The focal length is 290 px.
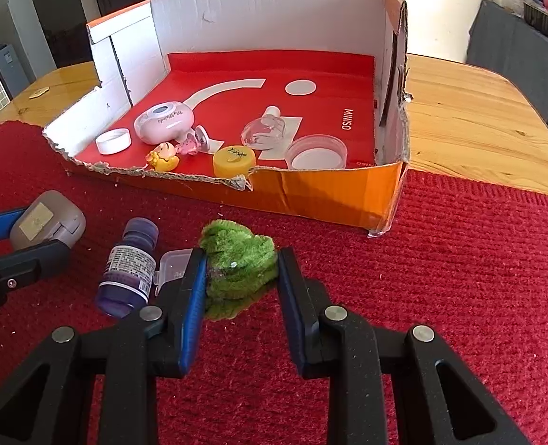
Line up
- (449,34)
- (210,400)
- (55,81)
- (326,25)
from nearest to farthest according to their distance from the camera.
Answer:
(210,400), (326,25), (55,81), (449,34)

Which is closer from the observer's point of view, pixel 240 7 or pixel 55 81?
pixel 240 7

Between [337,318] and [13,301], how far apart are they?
203 mm

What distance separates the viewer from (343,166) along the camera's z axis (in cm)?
18.0

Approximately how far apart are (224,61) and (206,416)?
32.5 centimetres

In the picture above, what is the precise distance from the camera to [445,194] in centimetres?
18.0

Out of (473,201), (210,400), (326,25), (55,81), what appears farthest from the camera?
(55,81)

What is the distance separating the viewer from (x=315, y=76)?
27.2cm

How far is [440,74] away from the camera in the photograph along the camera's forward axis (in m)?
0.303

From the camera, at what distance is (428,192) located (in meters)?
0.182

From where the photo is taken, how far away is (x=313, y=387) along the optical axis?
118 mm

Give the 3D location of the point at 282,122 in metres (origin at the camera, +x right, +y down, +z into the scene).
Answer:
(0.007, -0.075, 0.214)

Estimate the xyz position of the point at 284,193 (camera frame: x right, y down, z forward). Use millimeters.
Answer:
(5, -14, 144)

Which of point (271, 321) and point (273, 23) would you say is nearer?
point (271, 321)

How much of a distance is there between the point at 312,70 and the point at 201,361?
0.281m

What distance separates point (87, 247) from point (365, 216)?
170 mm

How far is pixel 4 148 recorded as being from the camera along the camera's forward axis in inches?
9.76

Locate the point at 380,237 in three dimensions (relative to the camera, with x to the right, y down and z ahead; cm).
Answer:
(6.3, 1.0, 16.6)

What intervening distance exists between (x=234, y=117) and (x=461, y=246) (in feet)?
0.673

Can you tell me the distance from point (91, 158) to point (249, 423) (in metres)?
0.228

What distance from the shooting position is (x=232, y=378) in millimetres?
121

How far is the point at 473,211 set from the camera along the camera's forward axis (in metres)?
0.169

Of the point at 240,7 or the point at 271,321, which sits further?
the point at 240,7
